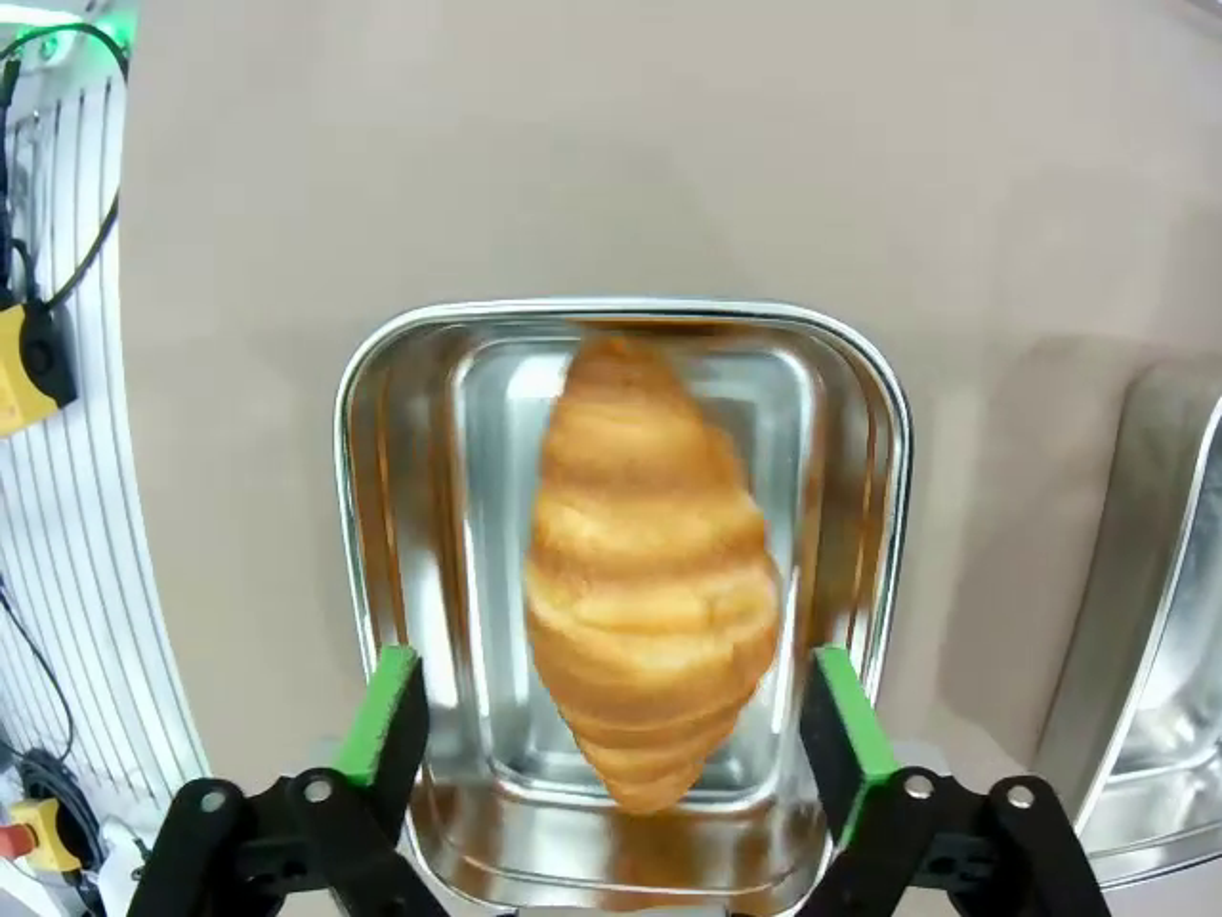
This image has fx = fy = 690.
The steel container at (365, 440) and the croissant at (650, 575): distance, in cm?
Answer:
The distance is about 7.2 cm.
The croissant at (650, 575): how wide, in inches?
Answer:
I'd say 2.3 in.
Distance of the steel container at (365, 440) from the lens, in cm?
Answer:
It's about 15.3 cm away.
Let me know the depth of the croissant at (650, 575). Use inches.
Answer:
Looks like 6.0 in.
